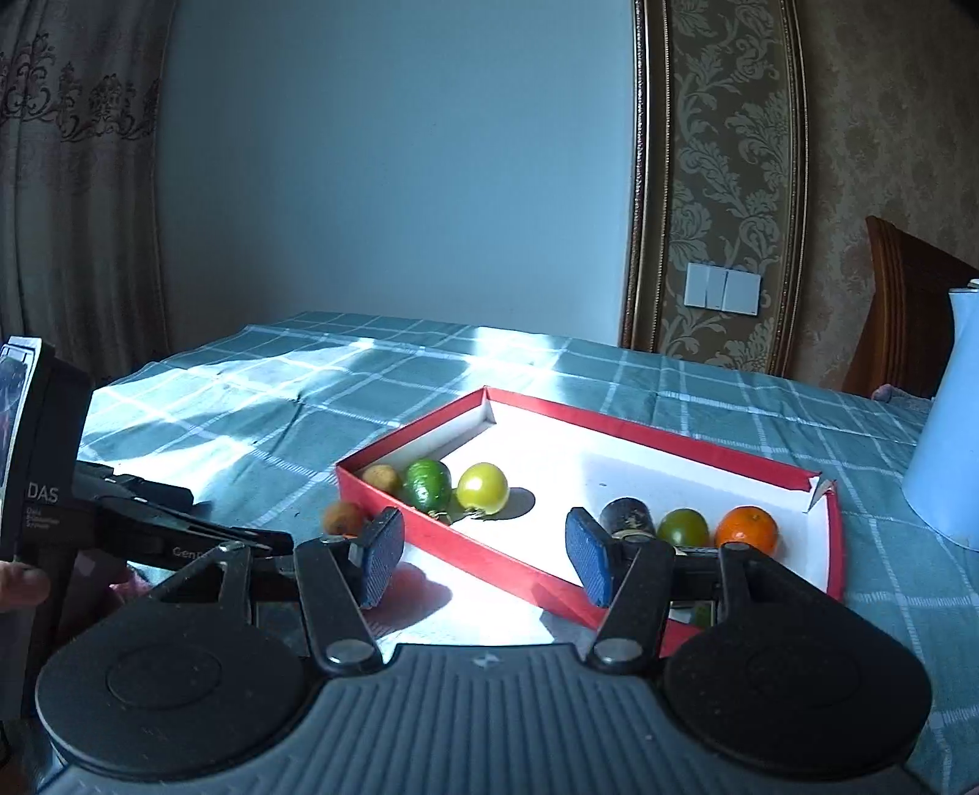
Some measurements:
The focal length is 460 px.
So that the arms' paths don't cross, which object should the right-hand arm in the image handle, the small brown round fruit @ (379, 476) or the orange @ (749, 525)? The orange
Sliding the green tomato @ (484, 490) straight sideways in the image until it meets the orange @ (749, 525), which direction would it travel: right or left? Right
